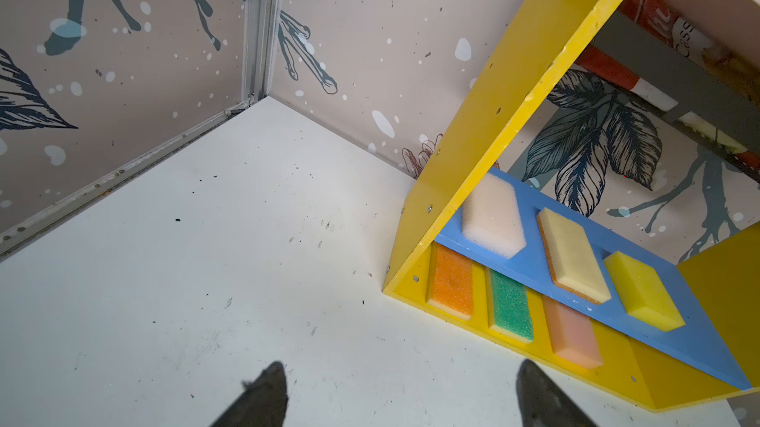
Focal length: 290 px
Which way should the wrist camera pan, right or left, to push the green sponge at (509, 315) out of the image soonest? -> left
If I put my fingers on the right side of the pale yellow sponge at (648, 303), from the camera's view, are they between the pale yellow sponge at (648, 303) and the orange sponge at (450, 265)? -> no
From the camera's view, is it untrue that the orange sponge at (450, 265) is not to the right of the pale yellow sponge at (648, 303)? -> no
